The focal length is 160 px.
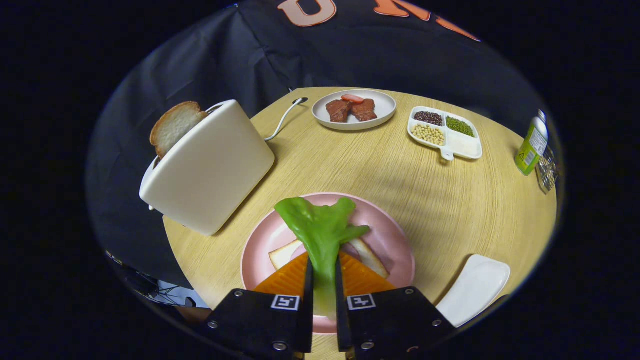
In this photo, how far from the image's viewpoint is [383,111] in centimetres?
33.6

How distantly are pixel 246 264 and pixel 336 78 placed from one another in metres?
0.907

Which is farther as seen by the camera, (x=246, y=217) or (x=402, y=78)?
(x=402, y=78)

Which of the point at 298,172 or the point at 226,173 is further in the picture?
the point at 298,172

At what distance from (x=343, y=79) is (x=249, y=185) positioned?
2.431 feet

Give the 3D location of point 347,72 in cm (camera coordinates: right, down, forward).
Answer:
(10.6, -61.0, 58.3)

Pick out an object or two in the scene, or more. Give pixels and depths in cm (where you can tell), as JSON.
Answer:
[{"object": "bread slice", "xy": [172, 126]}, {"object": "white toaster", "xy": [210, 167], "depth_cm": 19.1}, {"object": "green bottle", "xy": [531, 146]}, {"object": "round wooden table", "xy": [380, 175], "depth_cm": 24.6}]

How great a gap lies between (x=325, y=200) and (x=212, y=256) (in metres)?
0.245

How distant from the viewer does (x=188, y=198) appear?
0.174 m

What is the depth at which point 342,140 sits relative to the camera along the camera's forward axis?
1.033 ft

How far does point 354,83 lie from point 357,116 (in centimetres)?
48.0

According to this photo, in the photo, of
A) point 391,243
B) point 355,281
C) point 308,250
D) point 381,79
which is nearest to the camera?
point 355,281

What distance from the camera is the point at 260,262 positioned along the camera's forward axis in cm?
18.5

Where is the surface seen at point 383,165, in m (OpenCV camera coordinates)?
(0.096, -0.040, 0.256)

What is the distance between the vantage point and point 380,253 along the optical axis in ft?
0.530

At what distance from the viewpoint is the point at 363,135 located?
0.310 metres

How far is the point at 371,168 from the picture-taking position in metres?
0.258

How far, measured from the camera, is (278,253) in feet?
0.577
